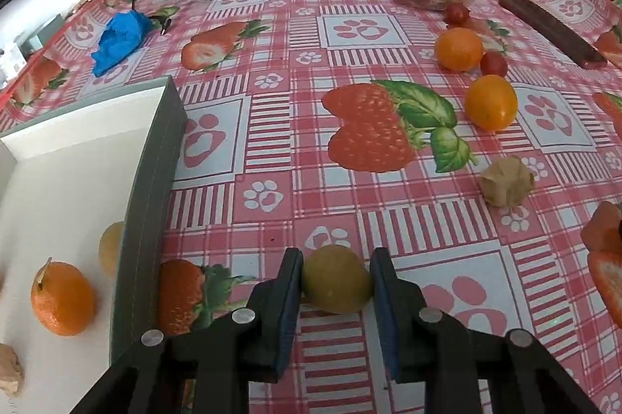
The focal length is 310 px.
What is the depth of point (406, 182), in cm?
15.2
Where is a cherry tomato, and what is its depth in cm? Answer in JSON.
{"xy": [494, 63], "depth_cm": 19.3}
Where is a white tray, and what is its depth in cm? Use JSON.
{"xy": [153, 162], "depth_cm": 13.0}
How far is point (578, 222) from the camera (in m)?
0.133
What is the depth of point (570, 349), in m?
0.095
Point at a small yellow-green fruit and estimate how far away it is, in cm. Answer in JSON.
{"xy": [338, 285], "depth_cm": 10.2}
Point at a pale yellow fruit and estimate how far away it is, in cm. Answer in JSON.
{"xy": [111, 248], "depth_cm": 10.5}
